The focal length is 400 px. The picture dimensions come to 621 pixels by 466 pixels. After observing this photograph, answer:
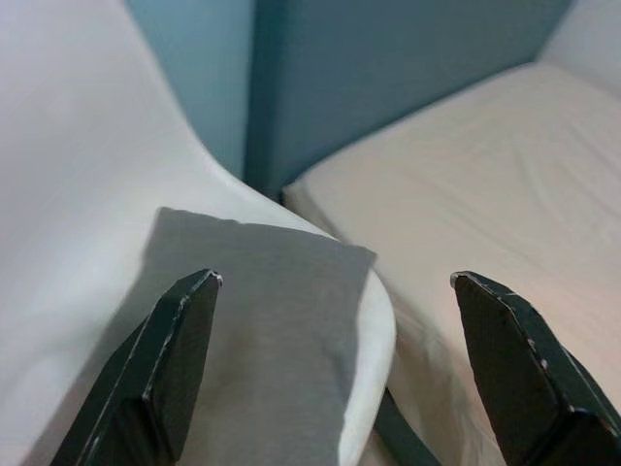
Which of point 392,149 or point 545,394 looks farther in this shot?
point 392,149

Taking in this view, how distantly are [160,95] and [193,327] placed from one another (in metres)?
0.45

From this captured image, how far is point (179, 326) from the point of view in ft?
0.26

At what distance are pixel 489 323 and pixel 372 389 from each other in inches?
16.00

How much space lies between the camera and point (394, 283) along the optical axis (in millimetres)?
572

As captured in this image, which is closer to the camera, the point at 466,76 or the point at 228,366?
the point at 228,366

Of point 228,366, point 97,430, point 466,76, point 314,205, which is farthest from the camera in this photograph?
point 466,76

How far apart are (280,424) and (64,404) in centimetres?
17.8

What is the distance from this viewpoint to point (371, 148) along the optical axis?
799 mm

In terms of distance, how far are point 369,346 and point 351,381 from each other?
0.10 meters

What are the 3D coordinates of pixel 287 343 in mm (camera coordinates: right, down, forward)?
(-24, 102, 365)

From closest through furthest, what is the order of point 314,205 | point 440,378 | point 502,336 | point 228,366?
point 502,336 < point 228,366 < point 440,378 < point 314,205

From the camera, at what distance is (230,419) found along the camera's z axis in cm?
30.8

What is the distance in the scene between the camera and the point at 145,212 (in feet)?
1.60

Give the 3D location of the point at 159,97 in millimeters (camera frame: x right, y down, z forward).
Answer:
(-182, -160, 468)

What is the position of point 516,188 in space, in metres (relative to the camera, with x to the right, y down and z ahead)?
(0.400, -0.086, 0.774)

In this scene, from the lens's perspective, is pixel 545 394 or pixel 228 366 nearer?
pixel 545 394

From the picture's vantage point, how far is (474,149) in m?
0.82

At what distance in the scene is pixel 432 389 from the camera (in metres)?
0.56

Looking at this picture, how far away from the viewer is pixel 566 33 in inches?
38.48

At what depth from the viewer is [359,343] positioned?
1.561 feet

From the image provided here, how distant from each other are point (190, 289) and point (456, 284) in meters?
0.07

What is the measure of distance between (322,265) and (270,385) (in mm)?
158
